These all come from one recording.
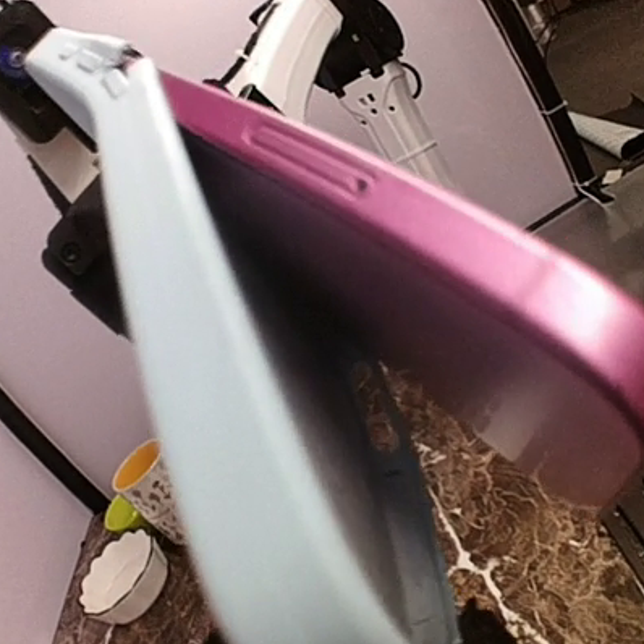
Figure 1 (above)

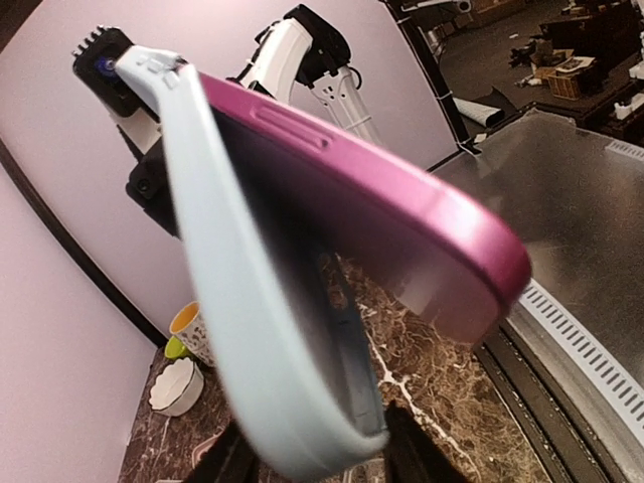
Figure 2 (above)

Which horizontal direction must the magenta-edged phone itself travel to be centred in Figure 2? left
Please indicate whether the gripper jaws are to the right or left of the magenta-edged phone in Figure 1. left
